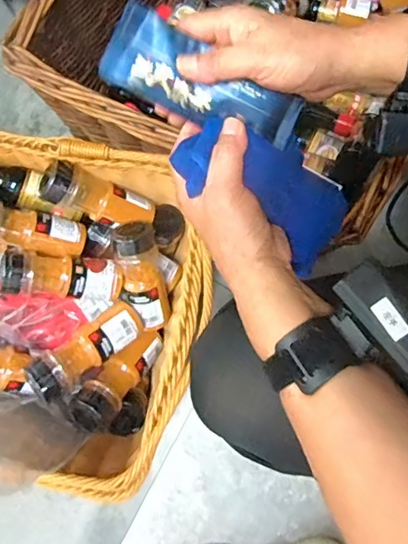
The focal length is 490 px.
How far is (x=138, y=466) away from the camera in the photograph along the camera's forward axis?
496 mm

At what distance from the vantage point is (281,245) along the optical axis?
35.0 centimetres

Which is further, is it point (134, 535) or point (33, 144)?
point (134, 535)

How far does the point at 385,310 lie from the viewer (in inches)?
11.71

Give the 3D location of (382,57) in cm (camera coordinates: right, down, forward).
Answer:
(11.9, -14.3, 30.9)

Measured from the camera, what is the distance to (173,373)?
1.678 ft

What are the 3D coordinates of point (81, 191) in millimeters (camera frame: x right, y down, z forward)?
(-132, -90, 537)

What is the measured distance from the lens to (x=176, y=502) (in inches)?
29.03

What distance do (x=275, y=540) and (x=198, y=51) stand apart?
2.176 feet

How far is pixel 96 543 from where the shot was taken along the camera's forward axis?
75.1 centimetres

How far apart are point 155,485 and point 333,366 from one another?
1.743 feet

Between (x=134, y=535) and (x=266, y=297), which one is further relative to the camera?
(x=134, y=535)

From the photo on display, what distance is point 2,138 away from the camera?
0.54 meters

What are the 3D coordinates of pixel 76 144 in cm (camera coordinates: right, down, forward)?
(-13.3, -13.7, 51.5)

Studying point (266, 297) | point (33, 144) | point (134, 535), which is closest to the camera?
point (266, 297)

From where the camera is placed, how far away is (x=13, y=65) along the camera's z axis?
53.4cm

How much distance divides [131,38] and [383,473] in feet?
1.00

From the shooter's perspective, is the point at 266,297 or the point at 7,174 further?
the point at 7,174

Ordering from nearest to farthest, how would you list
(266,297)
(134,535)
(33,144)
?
1. (266,297)
2. (33,144)
3. (134,535)

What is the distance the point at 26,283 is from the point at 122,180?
0.16 metres

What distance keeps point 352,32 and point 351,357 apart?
21.0cm

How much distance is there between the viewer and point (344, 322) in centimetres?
31.6

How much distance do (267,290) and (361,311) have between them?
6.0cm
